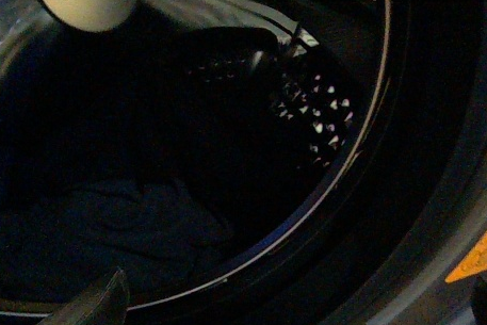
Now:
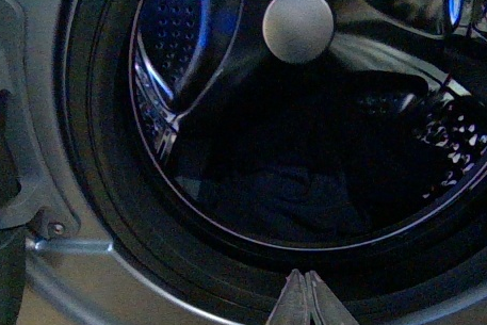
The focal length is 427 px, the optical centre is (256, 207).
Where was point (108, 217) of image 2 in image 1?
out of view
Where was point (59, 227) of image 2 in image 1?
out of view
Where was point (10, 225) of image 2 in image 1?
out of view
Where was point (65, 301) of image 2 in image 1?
out of view
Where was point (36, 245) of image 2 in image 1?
out of view
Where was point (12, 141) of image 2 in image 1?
out of view
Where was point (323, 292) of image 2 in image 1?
on the gripper
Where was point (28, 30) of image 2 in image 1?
out of view
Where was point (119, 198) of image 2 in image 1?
out of view
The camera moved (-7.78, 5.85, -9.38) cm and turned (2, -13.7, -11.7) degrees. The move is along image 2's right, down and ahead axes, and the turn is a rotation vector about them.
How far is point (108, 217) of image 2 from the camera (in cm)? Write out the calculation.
Match in image 1: out of view, so can't triangulate
Depth ≈ 30.7 cm
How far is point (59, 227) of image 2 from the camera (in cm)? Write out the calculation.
Match in image 1: out of view, so can't triangulate
Depth ≈ 30.5 cm
